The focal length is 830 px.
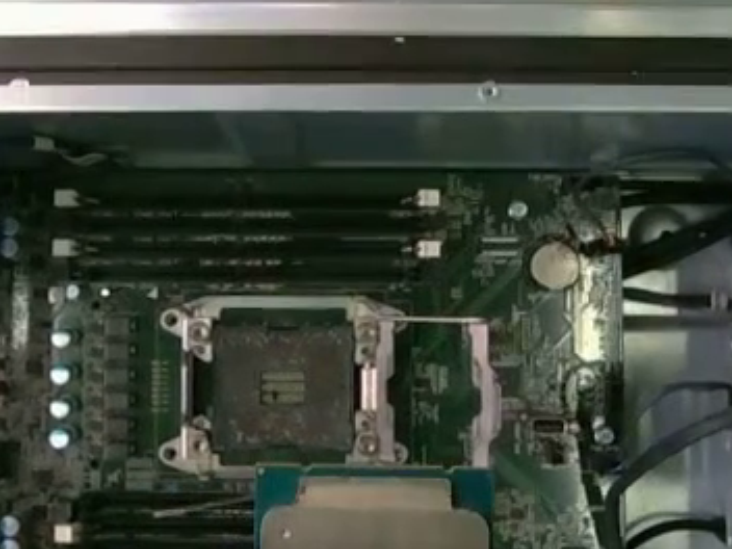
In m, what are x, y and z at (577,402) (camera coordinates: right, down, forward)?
(0.088, 0.054, 0.352)

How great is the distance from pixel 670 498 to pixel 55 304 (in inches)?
10.93

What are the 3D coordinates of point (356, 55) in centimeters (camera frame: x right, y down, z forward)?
(-0.2, -5.3, 20.0)

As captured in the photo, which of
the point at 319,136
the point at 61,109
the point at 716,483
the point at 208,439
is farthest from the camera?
the point at 716,483

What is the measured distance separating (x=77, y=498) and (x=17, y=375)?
5.7 centimetres

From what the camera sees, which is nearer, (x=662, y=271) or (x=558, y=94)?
(x=558, y=94)

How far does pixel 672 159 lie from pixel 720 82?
5.46 inches

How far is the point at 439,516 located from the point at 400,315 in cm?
19.6

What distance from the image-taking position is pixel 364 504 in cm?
15.4

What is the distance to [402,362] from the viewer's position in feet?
1.144

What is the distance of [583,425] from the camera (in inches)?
13.83

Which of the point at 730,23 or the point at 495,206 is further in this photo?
the point at 730,23

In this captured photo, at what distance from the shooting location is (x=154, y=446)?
34.2cm

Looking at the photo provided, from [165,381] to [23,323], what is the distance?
0.065m

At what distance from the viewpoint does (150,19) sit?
366mm

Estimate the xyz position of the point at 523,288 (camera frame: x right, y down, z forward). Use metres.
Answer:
(0.066, 0.006, 0.352)

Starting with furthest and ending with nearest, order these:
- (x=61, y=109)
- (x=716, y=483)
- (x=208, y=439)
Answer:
(x=716, y=483) > (x=208, y=439) > (x=61, y=109)

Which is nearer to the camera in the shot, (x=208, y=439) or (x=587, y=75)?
(x=587, y=75)

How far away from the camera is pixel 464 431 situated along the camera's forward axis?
349 millimetres

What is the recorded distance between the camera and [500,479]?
34.9 centimetres

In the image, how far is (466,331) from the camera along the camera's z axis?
0.350 metres

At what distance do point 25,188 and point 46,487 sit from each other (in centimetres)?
12.6

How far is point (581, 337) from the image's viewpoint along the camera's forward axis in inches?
13.89
